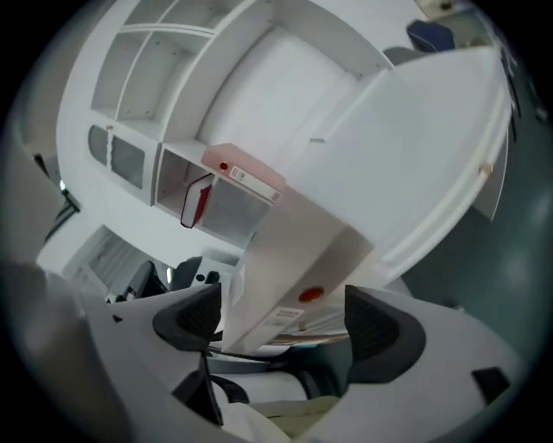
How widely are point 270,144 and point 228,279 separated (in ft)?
2.793

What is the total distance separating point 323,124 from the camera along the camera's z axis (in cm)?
49.2

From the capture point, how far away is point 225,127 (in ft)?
1.710

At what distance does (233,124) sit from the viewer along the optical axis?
1.691 ft

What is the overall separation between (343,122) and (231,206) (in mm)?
646

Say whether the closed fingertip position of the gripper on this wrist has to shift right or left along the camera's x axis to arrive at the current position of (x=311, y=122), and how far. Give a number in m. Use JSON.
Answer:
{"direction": "right", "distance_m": 0.158}

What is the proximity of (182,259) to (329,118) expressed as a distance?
60.19 inches

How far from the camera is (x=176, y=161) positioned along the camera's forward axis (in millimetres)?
467

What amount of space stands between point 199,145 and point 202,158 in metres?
0.221

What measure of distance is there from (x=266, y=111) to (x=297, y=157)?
0.882 ft

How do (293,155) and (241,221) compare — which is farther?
(241,221)

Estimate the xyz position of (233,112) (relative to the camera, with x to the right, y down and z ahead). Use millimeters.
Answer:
(-212, -512, 483)

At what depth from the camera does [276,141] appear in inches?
22.53

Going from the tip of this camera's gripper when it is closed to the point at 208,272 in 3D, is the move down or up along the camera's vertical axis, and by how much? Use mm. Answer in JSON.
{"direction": "down", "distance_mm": 278}

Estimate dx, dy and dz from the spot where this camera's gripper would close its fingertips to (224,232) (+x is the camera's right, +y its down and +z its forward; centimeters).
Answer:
(-26.3, -0.3, 50.2)

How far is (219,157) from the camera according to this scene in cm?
37.7

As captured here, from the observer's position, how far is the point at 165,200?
1.652 feet

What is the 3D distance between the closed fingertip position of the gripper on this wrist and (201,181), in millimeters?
457

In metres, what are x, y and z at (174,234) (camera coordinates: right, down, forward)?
(-0.851, 0.104, 0.886)

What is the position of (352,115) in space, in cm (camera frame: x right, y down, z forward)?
(23.9, -35.0, 32.5)

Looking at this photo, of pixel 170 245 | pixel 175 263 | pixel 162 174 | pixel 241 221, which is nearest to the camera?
pixel 162 174

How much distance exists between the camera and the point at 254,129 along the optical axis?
53.5 centimetres

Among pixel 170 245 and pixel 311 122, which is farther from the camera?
pixel 170 245

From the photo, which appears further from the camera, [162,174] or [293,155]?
[293,155]

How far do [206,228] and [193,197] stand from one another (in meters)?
0.213

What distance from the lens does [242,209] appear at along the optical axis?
0.714m

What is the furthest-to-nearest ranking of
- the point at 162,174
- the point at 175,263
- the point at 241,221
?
the point at 175,263 → the point at 241,221 → the point at 162,174
